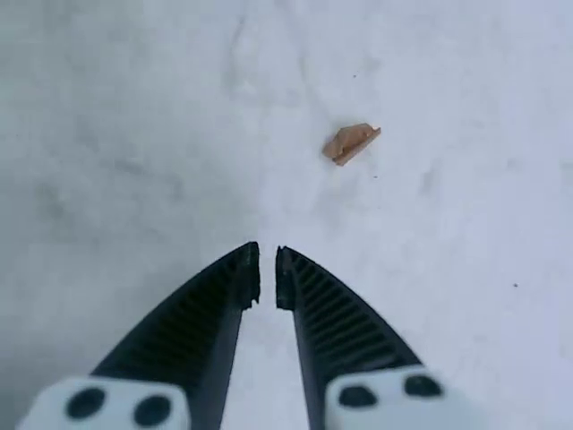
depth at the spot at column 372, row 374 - 8.4 cm
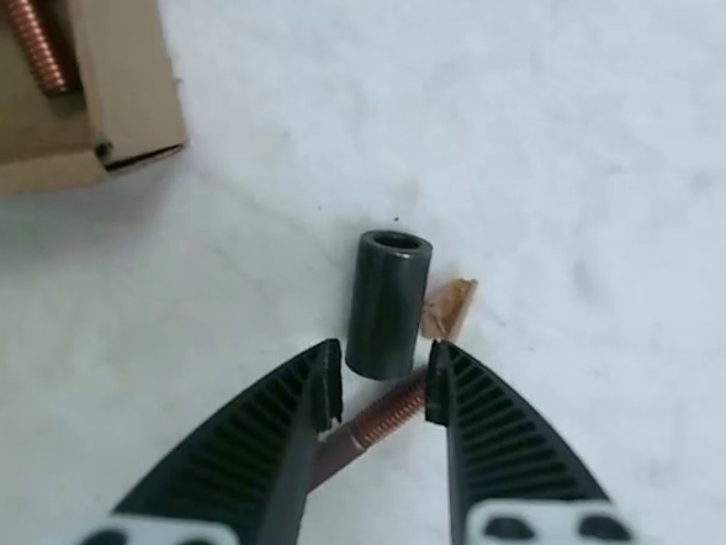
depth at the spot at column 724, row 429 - 14.9 cm
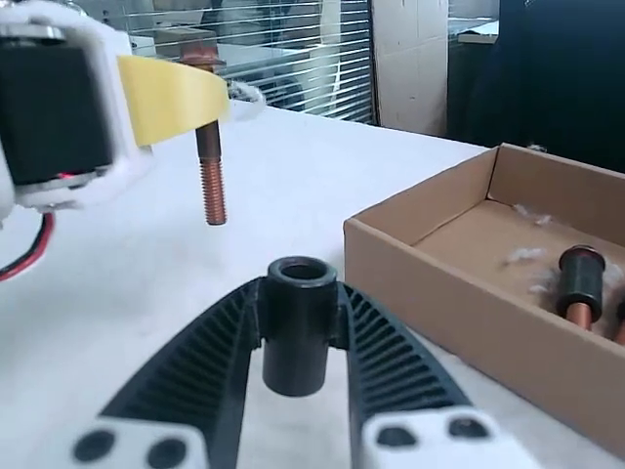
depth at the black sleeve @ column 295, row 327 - 11.8 cm
